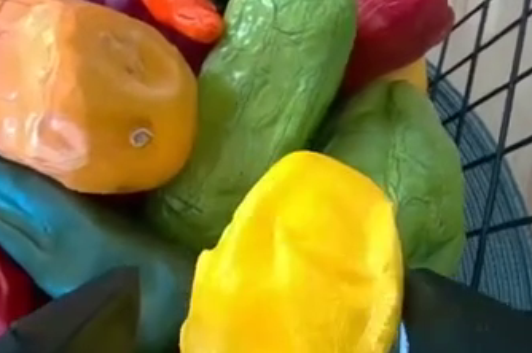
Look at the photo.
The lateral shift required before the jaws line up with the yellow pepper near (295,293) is 0.3 cm right.
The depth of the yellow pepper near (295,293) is 10.9 cm.
